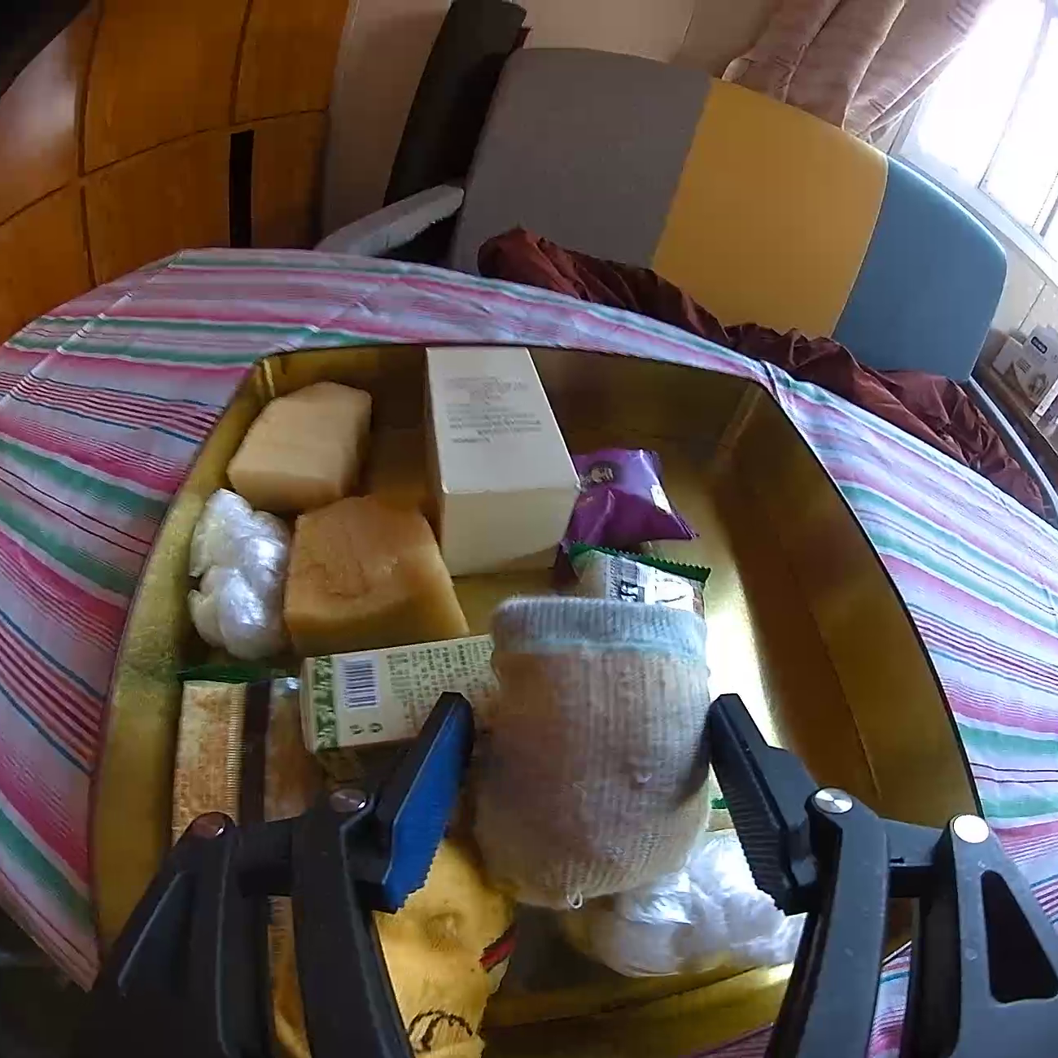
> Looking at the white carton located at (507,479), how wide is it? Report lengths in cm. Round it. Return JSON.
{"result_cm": 5}
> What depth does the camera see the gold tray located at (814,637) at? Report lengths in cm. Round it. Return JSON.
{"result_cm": 22}
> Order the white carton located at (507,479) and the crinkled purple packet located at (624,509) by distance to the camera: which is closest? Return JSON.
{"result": "white carton"}
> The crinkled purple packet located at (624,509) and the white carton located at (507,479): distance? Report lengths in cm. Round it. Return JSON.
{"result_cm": 6}
